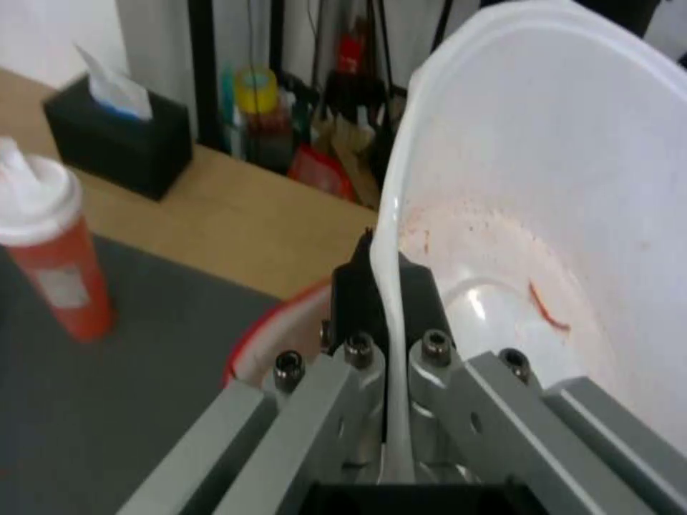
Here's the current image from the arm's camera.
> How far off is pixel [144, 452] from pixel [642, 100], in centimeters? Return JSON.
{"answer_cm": 53.9}
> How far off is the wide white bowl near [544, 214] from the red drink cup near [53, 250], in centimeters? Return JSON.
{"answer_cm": 47.0}
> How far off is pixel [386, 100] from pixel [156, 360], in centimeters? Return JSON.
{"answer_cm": 213.8}
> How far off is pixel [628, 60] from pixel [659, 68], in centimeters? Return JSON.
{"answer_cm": 1.5}
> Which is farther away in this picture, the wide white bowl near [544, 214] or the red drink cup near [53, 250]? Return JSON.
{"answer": "red drink cup"}
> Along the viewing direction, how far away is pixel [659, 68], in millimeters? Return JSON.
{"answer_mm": 178}
